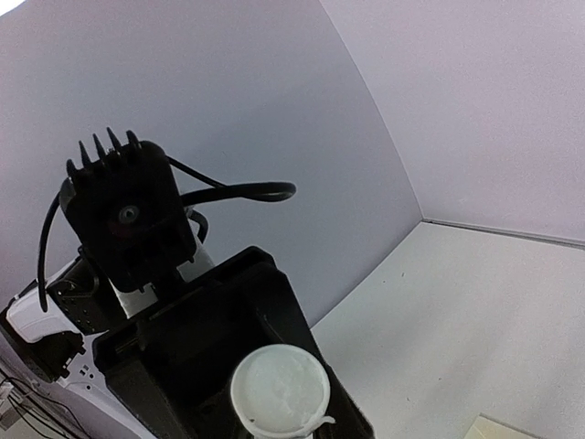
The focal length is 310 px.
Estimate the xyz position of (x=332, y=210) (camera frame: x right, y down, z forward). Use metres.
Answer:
(0.107, -0.022, 0.725)

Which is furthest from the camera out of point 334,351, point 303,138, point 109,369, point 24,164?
point 303,138

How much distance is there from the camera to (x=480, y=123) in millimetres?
545

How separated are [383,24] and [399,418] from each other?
762 millimetres

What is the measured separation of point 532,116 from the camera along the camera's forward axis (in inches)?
17.14

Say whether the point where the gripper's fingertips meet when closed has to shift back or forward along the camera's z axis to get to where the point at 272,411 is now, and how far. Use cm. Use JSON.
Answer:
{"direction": "back", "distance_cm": 3.4}

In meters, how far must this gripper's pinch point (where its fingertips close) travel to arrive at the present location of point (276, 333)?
0.025

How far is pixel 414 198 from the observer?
0.850 metres

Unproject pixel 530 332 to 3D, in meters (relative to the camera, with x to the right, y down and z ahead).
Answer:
(0.407, 0.187, 0.391)

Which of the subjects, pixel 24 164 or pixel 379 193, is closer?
pixel 24 164

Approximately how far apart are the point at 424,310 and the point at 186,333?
22.80 inches

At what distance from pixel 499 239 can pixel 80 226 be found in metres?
0.768

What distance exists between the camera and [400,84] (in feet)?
2.141

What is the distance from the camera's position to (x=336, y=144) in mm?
717

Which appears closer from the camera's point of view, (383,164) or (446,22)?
(446,22)

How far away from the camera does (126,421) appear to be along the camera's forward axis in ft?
1.185

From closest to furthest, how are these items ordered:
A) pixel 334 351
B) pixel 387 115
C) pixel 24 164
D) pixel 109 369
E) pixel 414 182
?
pixel 109 369, pixel 24 164, pixel 334 351, pixel 387 115, pixel 414 182

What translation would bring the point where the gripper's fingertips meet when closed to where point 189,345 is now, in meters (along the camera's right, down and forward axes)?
(-0.038, -0.001, 0.023)

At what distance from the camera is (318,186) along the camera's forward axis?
2.307 ft

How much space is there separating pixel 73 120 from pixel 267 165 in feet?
1.305

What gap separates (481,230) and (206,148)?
2.194ft

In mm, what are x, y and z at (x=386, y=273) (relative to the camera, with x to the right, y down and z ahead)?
(248, 131, 747)

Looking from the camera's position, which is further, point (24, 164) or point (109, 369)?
point (24, 164)

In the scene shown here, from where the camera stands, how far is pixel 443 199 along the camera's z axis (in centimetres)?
76.9

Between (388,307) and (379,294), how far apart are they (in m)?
0.054

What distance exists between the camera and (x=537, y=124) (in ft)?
1.426

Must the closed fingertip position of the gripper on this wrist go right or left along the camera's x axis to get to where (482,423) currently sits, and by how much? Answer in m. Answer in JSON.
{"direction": "right", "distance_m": 0.282}
